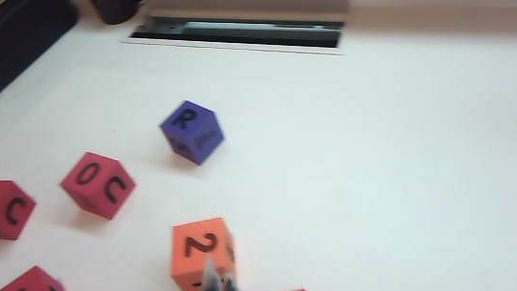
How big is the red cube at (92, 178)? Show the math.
Actual span: about 6.9 cm
Endpoints: (76, 165), (122, 203)
Span in pixels = sqrt((122 - 76)^2 + (203 - 165)^2) = 60 px
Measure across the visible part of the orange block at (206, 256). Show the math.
Actual span: about 5.7 cm
Endpoints: (171, 263), (232, 252)
Span in pixels = sqrt((232 - 171)^2 + (263 - 252)^2) = 62 px
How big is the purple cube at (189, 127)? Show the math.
Actual span: about 6.7 cm
Endpoints: (174, 112), (212, 150)
Span in pixels = sqrt((212 - 174)^2 + (150 - 112)^2) = 54 px
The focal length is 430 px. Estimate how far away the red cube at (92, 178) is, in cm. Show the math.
Distance from the camera = focal length * actual span / span in pixels = 430 * 6.9 / 60 = 49.5 cm
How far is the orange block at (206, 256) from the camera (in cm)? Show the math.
Distance from the camera = focal length * actual span / span in pixels = 430 * 5.7 / 62 = 39.5 cm
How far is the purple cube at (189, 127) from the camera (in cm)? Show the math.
Distance from the camera = focal length * actual span / span in pixels = 430 * 6.7 / 54 = 53.4 cm
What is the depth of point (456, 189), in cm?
45.1
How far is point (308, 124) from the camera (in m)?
0.55
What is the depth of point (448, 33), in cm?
61.8
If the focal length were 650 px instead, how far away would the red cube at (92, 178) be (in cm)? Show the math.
Distance from the camera = focal length * actual span / span in pixels = 650 * 6.9 / 60 = 74.8 cm
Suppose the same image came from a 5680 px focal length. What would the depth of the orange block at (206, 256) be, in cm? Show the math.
Distance from the camera = focal length * actual span / span in pixels = 5680 * 5.7 / 62 = 522.2 cm
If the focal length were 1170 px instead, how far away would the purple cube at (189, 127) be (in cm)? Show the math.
Distance from the camera = focal length * actual span / span in pixels = 1170 * 6.7 / 54 = 145.2 cm
